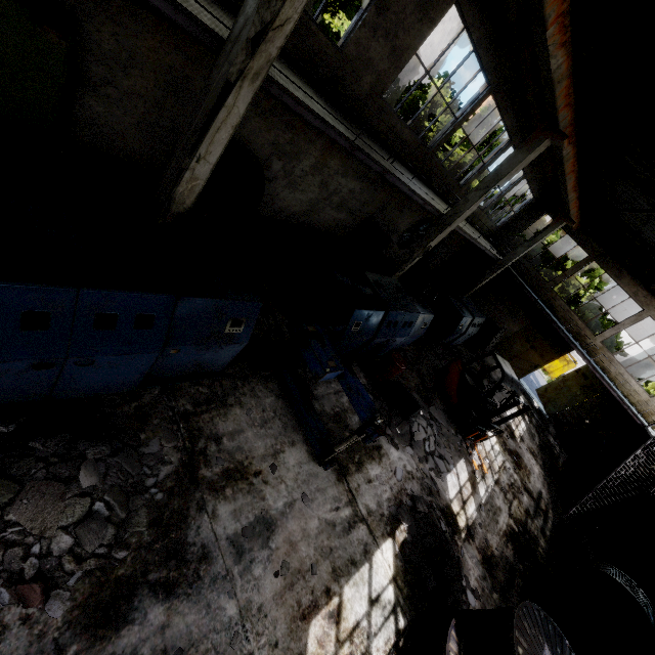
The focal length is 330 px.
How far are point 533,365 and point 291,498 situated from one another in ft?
70.4

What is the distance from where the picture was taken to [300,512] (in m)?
5.61

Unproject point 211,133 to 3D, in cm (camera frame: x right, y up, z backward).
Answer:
(-179, 299, -505)

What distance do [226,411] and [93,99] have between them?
6.64 m

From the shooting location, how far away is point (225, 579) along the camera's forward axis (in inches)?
170

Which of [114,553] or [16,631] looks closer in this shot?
[16,631]

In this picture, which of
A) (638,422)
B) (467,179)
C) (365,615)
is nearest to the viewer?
(365,615)

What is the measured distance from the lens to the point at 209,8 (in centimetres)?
514

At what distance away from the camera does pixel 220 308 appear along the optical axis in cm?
490

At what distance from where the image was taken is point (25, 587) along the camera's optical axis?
3.19m

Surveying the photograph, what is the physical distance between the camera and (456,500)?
8883 millimetres

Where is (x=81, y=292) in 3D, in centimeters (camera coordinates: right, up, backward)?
(-257, 37, -342)

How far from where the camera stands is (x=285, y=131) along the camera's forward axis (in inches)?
351

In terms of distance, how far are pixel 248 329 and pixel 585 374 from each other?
79.3ft

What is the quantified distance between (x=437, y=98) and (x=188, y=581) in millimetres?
25138

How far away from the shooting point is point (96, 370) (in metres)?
4.12

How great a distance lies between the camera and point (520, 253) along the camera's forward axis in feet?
61.9

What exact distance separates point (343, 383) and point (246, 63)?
5080 millimetres

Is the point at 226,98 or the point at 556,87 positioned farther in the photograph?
the point at 556,87

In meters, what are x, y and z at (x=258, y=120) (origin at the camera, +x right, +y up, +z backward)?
(-1.76, 5.27, -8.32)

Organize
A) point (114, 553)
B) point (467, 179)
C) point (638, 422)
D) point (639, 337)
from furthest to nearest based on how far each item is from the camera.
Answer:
point (639, 337)
point (638, 422)
point (467, 179)
point (114, 553)

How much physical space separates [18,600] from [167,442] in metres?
2.03

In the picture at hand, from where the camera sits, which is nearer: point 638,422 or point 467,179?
point 467,179
